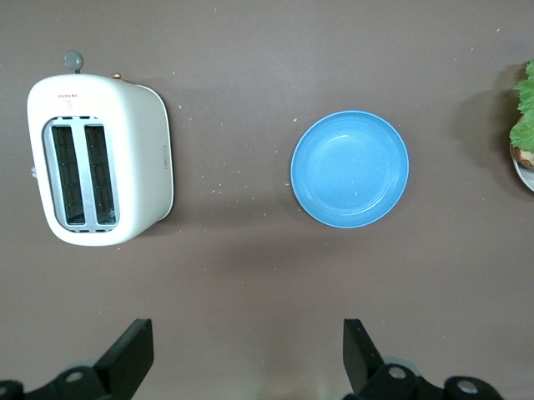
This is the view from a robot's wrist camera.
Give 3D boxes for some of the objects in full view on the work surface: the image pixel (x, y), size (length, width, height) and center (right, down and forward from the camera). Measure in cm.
1. white toaster: [100, 145], [21.3, 12.8, 16.8], [-22.6, -6.2, 48.7] cm
2. blue plate: [350, 169], [19.3, 19.2, 1.9], [14.1, -5.0, 55.7] cm

